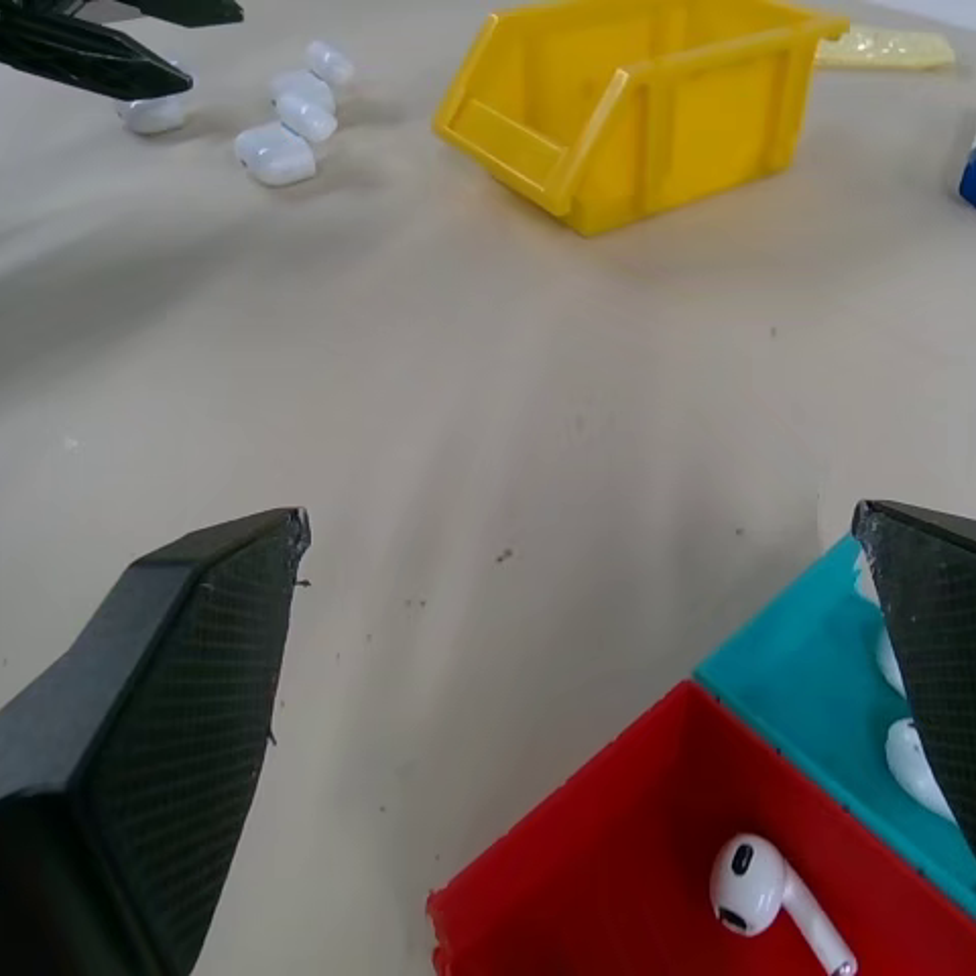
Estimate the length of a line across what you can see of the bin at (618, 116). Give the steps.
Real size ≈ 18.9 cm
Edges: (438, 116), (802, 116)
Apparent size = 802 - 438 = 364 px
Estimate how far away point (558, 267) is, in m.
0.375
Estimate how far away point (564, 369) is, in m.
0.317
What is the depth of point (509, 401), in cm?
30.4
